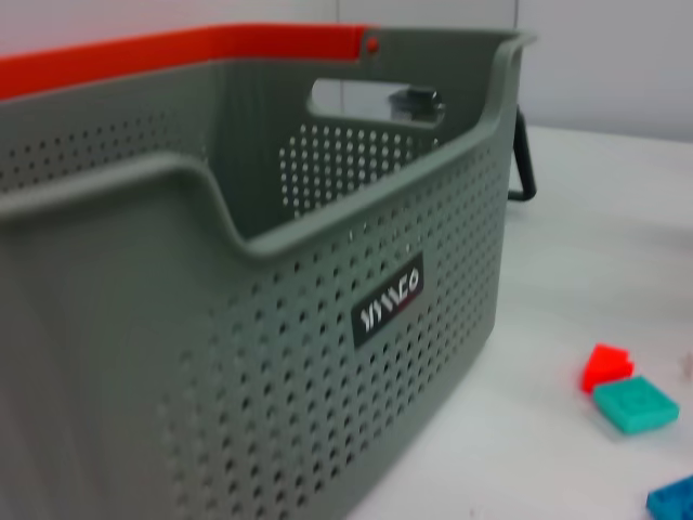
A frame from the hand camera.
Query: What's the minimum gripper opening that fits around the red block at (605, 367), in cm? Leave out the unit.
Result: 2.4
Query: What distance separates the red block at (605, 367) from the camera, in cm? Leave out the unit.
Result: 38.5
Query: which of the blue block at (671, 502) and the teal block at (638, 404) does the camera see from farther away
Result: teal block
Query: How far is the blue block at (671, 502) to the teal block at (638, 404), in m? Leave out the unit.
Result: 0.071
